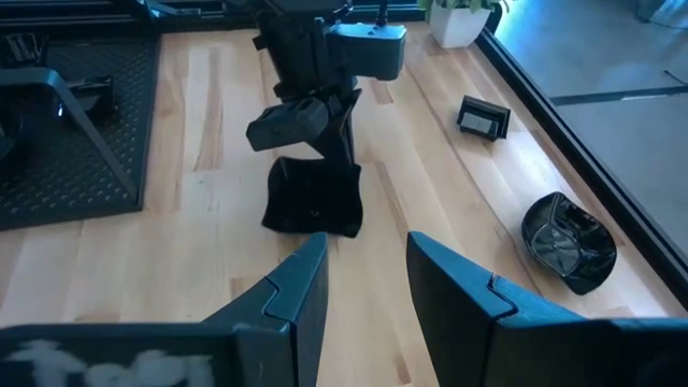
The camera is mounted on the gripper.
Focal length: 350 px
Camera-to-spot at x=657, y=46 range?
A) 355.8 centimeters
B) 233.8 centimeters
B
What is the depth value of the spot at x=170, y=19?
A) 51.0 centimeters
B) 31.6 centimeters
A
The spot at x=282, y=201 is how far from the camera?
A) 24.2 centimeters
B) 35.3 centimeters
B
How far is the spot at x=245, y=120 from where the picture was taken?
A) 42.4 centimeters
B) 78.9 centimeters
A
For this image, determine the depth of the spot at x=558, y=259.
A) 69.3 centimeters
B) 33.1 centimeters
B
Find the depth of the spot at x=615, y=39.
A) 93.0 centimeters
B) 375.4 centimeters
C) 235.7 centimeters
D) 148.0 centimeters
C
